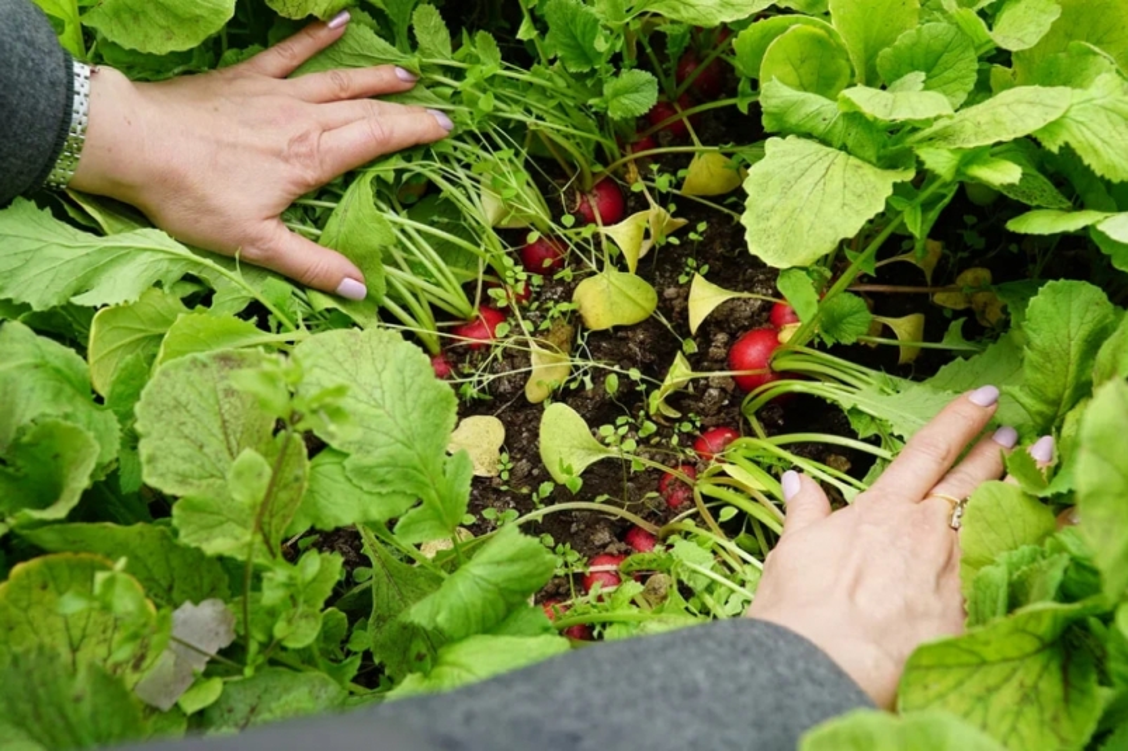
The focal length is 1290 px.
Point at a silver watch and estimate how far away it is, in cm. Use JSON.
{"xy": [75, 129], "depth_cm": 57.9}
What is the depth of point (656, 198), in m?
0.721
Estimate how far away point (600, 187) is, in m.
0.719
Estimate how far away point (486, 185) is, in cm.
69.1
